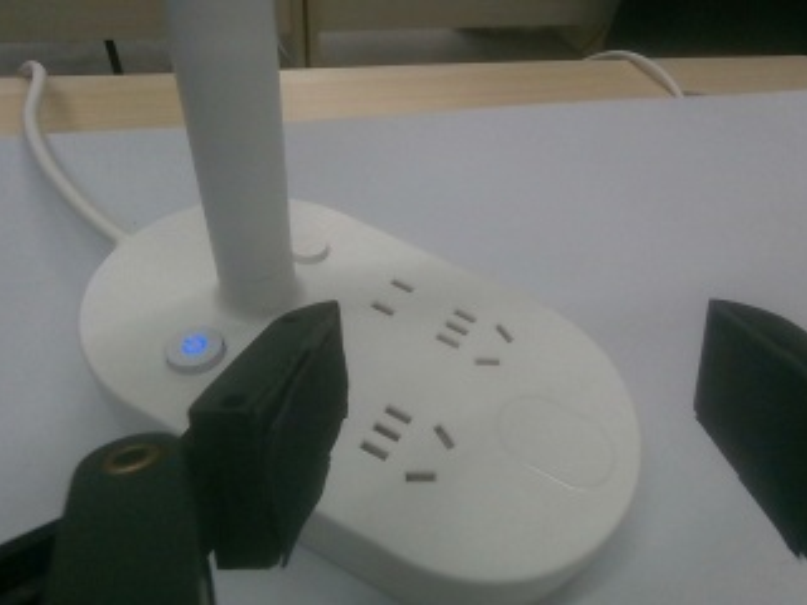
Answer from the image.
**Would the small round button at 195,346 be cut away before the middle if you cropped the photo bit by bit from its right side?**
no

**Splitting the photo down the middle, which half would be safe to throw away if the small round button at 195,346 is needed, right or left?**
right

